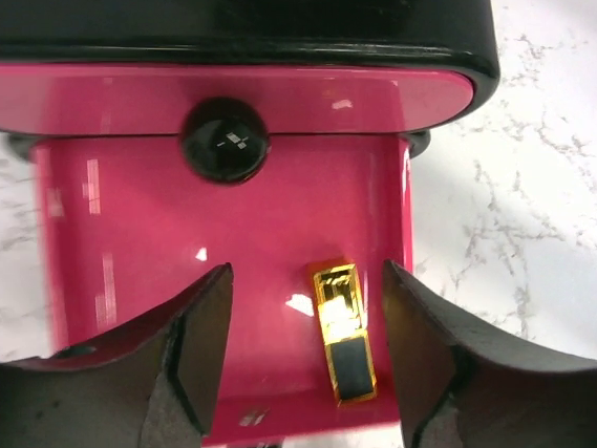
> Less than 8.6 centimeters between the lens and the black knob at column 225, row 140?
no
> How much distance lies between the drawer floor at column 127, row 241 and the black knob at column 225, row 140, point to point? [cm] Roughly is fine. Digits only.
12
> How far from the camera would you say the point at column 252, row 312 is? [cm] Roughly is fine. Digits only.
23
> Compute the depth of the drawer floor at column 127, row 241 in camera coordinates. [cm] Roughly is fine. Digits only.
22
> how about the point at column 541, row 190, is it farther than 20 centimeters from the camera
yes
